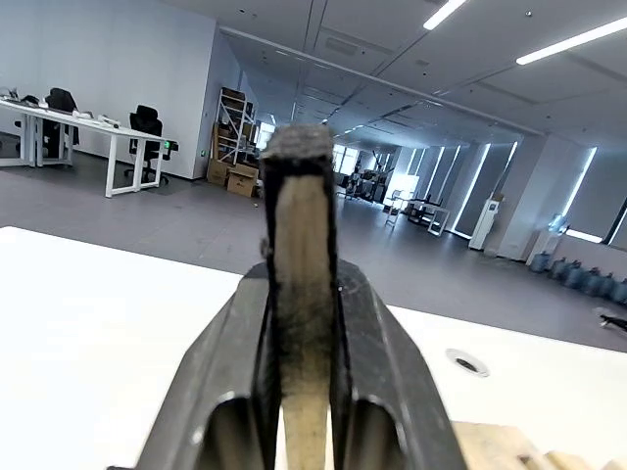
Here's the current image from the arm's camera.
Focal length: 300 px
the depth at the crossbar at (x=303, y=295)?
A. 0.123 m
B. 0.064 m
B.

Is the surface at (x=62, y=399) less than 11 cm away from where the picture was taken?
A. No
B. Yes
A.

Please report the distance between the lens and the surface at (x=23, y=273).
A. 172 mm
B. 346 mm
B.

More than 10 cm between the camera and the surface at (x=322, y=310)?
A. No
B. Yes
A.

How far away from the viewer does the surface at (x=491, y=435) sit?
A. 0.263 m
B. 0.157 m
A.

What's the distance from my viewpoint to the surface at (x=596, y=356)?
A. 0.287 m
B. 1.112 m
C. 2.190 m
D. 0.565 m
D.

